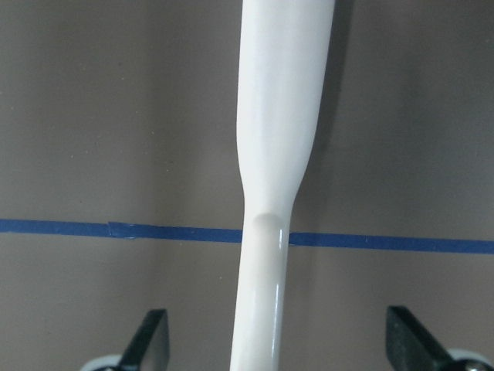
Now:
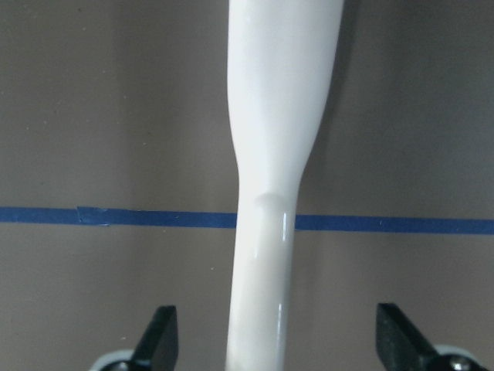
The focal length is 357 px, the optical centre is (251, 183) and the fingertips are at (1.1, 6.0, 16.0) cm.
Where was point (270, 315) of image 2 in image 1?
[268, 320]
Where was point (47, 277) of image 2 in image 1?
[79, 283]
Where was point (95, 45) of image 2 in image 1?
[131, 91]
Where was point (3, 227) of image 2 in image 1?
[46, 238]
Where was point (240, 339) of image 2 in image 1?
[242, 342]
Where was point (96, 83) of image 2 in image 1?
[130, 121]
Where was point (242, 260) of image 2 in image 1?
[246, 270]
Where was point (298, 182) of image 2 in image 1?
[291, 205]
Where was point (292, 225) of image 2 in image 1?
[286, 240]
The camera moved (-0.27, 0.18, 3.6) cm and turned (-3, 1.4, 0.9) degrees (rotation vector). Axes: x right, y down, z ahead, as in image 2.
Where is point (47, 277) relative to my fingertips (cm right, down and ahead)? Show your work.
Same point in image 1: (79, 283)
Lens distortion: small
With the camera's turn undone = (79, 283) rotated by (3, -1.4, -0.9) degrees = (72, 267)
Parallax in x = 72 - 47 = 25 px
Pixels from centre = 72 - 251 = -179 px
Depth = (focal length * move right - pixels from centre * move ahead) / parallax = (357 * (-0.27) - (-179) * 3.6) / 25 = (-96.39 - (-644.4)) / 25 = 548.01 / 25 = 21.9 cm
Right of the camera = (x - centre x) * depth / focal length = (47 - 251) * 21.9 / 357 = -12.5 cm
Down from the camera = (y - centre y) * depth / focal length = (277 - 183) * 21.9 / 357 = 5.8 cm
Offset = (right, down, depth) - fingertips = (-12.5, 5.8, 21.9) - (1.1, 6.0, 16.0) = (-13.6, -0.2, 5.9) cm
If I closed now, would that point be between the fingertips? no
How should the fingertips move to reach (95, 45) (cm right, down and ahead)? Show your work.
Same point in image 1: (131, 91)
Lens distortion: small
With the camera's turn undone = (131, 91) rotated by (3, -1.4, -0.9) degrees = (118, 72)
Parallax in y = 72 - 45 = 27 px
Pixels from centre = 72 - 183 = -111 px
Depth = (focal length * move down - pixels from centre * move ahead) / parallax = (357 * 0.18 - (-111) * 3.6) / 27 = (64.26 - (-399.6)) / 27 = 463.86 / 27 = 17.2 cm
Right of the camera = (x - centre x) * depth / focal length = (95 - 251) * 17.2 / 357 = -7.5 cm
Down from the camera = (y - centre y) * depth / focal length = (45 - 183) * 17.2 / 357 = -6.6 cm
Offset = (right, down, depth) - fingertips = (-7.5, -6.6, 17.2) - (1.1, 6.0, 16.0) = (-8.6, -12.6, 1.2) cm
If I closed now, would that point be between the fingertips? no
